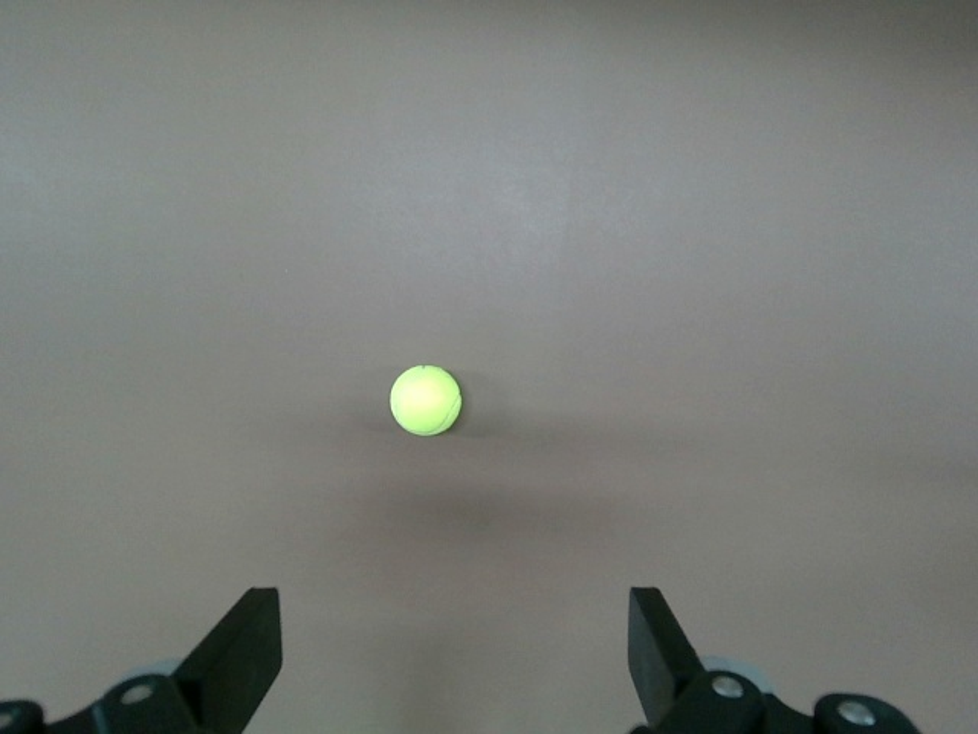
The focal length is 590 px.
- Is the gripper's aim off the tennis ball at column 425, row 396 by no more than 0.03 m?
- no
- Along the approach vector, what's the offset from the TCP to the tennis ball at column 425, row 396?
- around 14.7 in
